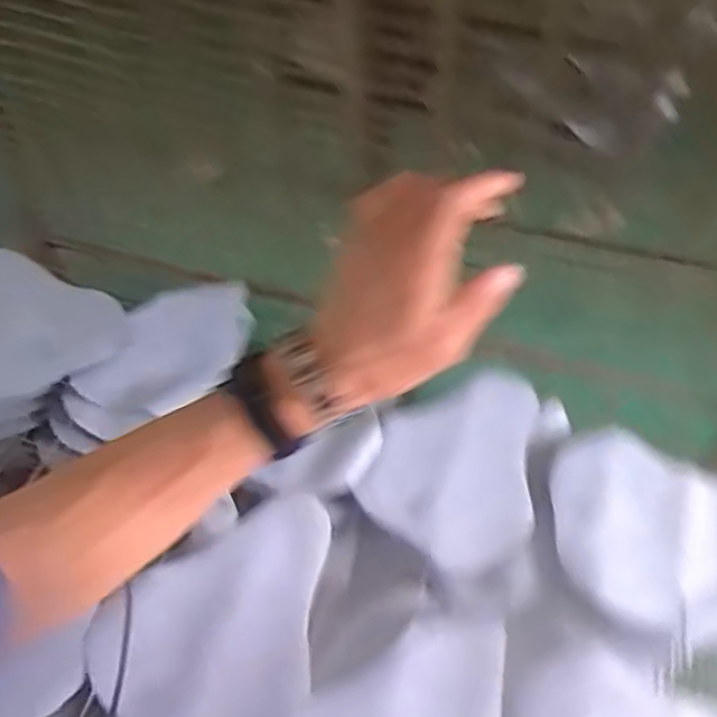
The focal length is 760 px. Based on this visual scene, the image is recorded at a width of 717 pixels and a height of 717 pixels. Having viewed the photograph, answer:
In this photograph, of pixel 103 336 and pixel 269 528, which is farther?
pixel 103 336

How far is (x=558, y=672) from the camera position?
0.863m

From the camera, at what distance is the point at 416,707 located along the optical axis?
808mm

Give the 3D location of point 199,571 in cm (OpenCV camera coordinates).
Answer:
(-18.6, 25.1, 91.6)

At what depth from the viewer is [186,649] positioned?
2.853 feet

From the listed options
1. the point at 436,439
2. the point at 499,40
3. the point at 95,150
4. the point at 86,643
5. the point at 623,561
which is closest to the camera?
the point at 499,40

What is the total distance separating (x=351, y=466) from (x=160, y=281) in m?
0.686

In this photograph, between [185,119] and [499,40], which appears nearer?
[499,40]

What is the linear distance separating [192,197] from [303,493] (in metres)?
0.627

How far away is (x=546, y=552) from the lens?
3.154ft

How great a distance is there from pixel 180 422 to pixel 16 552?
10.8 cm

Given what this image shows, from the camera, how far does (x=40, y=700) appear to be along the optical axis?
2.733ft

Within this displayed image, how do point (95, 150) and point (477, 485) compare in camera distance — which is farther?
point (95, 150)

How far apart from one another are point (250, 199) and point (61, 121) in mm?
333

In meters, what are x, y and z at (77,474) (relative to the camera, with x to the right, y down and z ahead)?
(-0.157, 0.065, 0.435)

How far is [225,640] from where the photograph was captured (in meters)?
0.866

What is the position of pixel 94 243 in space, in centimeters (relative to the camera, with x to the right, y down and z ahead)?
(-49.5, -21.7, 143.5)

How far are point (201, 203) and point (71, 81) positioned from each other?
30.1cm

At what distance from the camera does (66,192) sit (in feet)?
4.531

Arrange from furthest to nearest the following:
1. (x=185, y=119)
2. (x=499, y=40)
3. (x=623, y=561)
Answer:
1. (x=185, y=119)
2. (x=623, y=561)
3. (x=499, y=40)

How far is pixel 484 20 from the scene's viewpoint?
2.264 feet

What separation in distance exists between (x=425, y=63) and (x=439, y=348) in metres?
0.470

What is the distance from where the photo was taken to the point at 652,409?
48.23 inches
